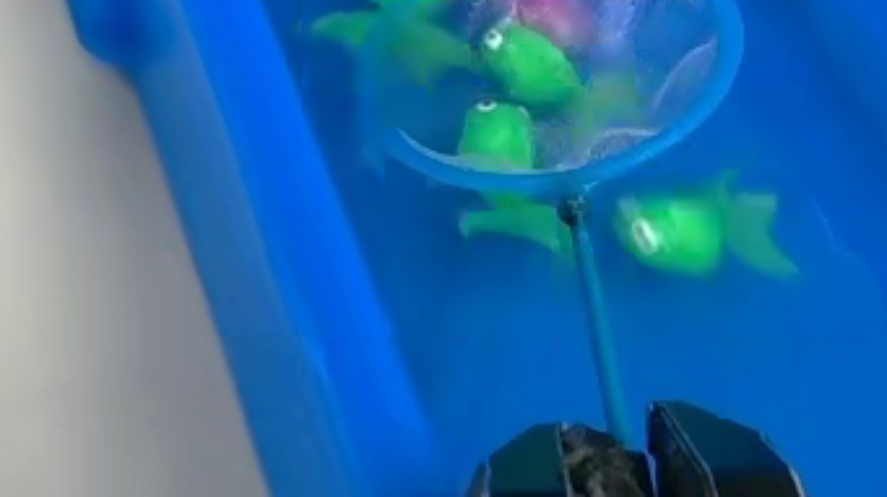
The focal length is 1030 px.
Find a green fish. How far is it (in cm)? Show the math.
Pixel: (531, 66)
Endpoints: (502, 86), (555, 44)
Span in pixels = √((555 - 502)² + (86 - 44)²) = 68 px
Actual span ≈ 1.3 cm
Depth = focal length × actual span / span in pixels = 1030 × 1.3 / 68 = 19.7 cm
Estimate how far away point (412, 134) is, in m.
0.194
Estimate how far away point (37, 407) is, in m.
0.171
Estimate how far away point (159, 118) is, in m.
0.193
